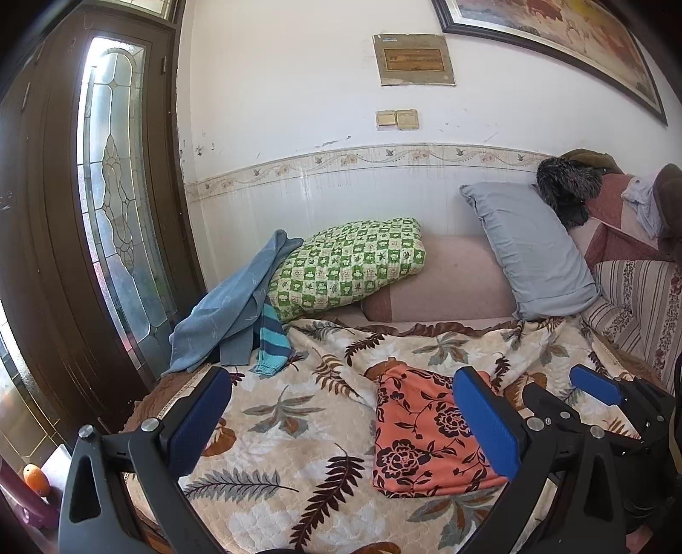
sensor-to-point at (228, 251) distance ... 128 centimetres.
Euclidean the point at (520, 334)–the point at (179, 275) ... 142 centimetres.
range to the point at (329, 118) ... 93 centimetres.
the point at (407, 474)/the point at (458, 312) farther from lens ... The point at (458, 312).
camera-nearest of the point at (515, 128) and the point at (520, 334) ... The point at (520, 334).
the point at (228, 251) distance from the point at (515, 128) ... 153 centimetres.
